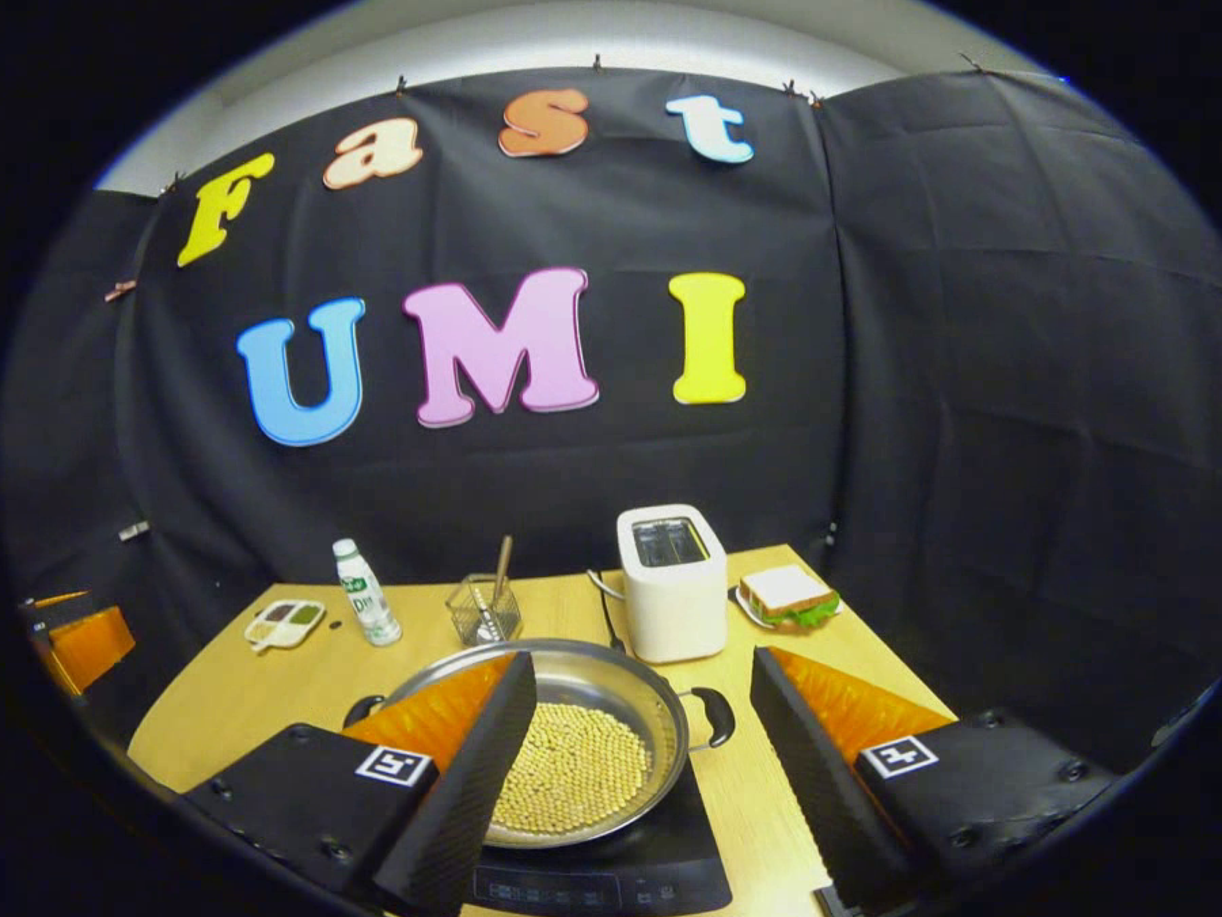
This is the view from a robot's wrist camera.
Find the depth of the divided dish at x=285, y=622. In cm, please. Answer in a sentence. The range from the camera to the divided dish at x=285, y=622 is 58.0 cm.
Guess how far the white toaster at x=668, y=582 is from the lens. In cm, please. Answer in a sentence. The white toaster at x=668, y=582 appears at a camera distance of 48.4 cm.
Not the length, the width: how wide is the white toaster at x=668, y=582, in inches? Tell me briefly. The white toaster at x=668, y=582 has a width of 4.9 in.
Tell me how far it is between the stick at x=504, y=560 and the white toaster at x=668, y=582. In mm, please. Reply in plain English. Straight-line distance, the stick at x=504, y=560 to the white toaster at x=668, y=582: 289 mm.
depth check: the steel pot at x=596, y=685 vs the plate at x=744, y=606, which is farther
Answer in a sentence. In terms of distance to the camera, between the steel pot at x=596, y=685 and the plate at x=744, y=606 the larger belongs to the plate.
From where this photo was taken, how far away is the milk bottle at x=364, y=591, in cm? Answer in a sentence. From the viewpoint of this photo, the milk bottle at x=364, y=591 is 55.4 cm away.
